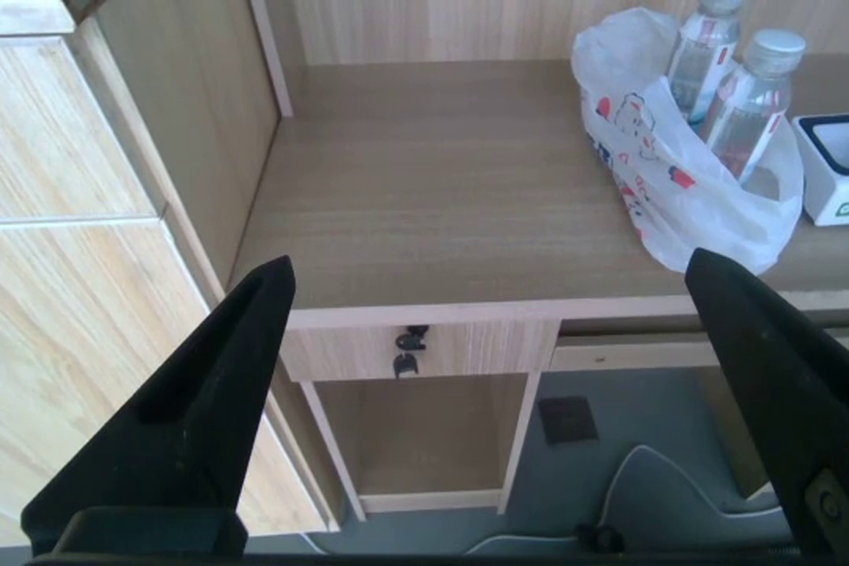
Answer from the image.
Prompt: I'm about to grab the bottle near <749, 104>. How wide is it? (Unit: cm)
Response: 5.5 centimeters

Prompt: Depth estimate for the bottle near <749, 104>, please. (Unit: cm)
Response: 40.7 centimeters

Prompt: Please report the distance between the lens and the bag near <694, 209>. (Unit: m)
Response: 0.434 meters

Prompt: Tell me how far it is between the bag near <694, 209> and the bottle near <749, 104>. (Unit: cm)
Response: 9.0 centimeters

